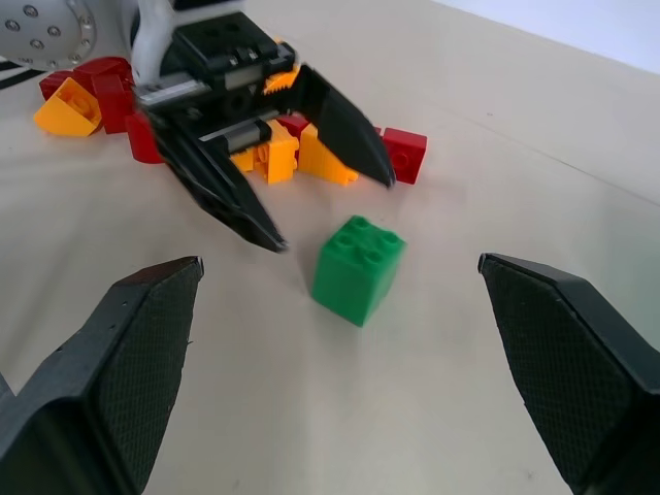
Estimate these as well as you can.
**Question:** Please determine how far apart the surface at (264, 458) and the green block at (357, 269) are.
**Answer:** About 8.4 centimetres

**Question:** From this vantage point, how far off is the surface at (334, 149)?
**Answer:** About 21.4 centimetres

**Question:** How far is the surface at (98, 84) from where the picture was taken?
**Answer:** About 28.2 centimetres

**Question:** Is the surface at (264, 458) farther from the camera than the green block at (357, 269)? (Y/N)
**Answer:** N

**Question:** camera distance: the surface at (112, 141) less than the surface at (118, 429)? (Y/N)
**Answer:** N

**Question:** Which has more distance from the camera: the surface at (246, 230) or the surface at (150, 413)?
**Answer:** The surface at (246, 230)

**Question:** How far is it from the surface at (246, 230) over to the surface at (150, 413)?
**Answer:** About 10.7 centimetres

